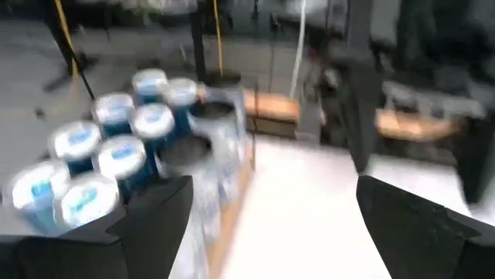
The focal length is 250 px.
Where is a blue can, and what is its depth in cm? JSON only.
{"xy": [114, 108], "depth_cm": 32.0}
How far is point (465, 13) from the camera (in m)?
0.18
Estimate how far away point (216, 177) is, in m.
0.26
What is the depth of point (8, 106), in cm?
205.3
